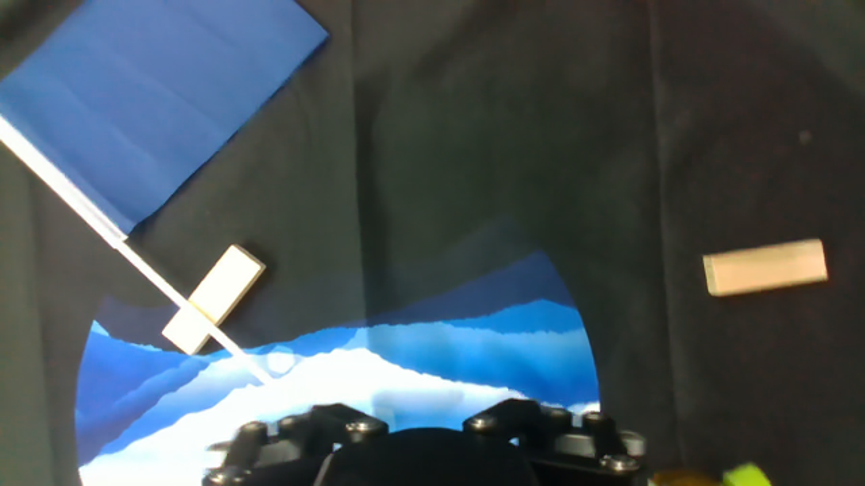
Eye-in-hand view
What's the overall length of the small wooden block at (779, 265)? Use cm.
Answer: 8.1 centimetres
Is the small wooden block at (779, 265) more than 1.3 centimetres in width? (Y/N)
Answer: Y
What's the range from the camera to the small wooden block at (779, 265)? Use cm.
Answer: 41.2 centimetres
